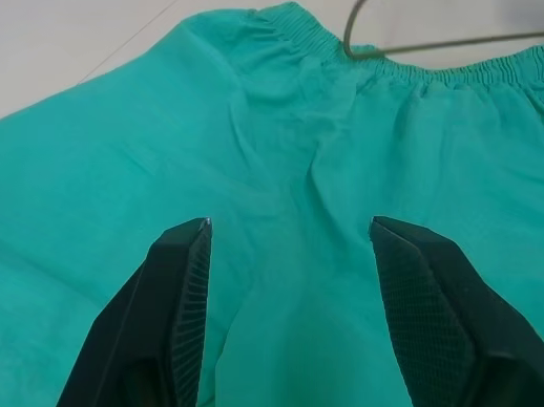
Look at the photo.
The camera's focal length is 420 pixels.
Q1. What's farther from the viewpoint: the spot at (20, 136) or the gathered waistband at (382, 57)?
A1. The gathered waistband at (382, 57)

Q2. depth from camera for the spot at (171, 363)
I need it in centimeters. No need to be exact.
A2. 6 cm

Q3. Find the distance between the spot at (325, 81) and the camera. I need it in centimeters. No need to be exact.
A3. 27 cm

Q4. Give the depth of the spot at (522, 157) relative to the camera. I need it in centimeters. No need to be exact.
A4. 24 cm

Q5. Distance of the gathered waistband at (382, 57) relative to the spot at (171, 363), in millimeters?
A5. 285 mm

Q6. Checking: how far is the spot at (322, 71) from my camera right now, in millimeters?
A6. 279 mm

